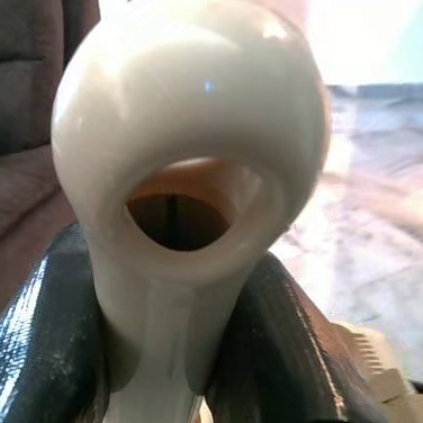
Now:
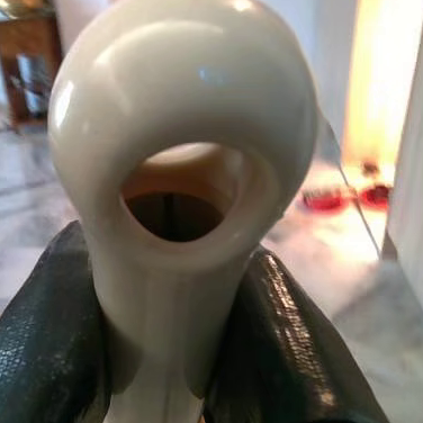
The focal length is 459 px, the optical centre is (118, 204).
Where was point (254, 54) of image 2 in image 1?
moved
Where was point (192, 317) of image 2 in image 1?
on the gripper
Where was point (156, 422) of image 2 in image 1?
on the gripper
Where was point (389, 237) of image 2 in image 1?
out of view
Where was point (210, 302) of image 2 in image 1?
on the gripper
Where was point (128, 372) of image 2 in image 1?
on the gripper
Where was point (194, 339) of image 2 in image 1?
on the gripper
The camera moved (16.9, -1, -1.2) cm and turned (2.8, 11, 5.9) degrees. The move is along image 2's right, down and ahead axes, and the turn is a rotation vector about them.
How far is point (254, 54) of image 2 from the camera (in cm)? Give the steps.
Match in image 1: it moved, so can't triangulate
Depth by eye ≈ 6.9 cm
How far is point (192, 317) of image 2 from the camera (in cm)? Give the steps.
Match in image 1: it moves with the camera, so can't triangulate
Depth by eye ≈ 6.3 cm
